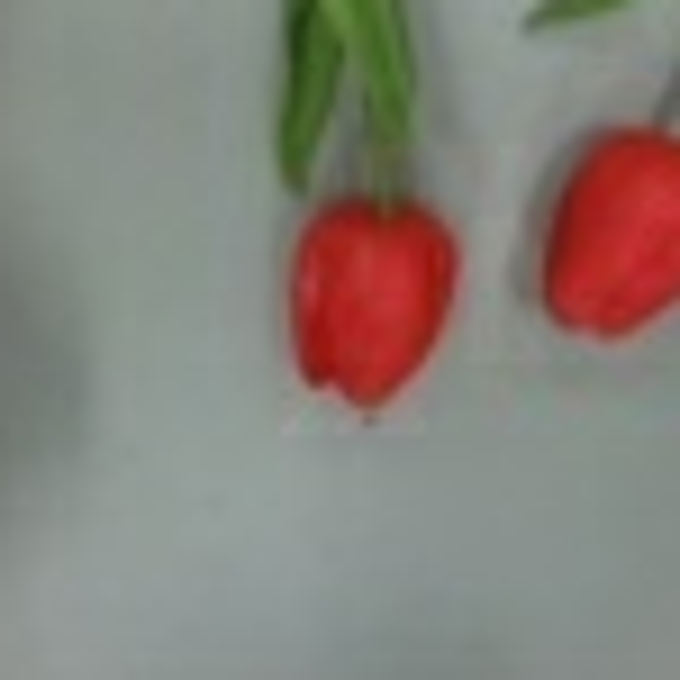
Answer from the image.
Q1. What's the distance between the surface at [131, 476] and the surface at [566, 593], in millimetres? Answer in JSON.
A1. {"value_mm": 111}

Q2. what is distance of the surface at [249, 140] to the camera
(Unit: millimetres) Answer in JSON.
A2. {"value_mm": 303}

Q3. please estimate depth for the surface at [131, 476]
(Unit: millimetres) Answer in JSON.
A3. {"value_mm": 334}

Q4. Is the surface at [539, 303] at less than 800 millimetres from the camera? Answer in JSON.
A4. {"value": true}

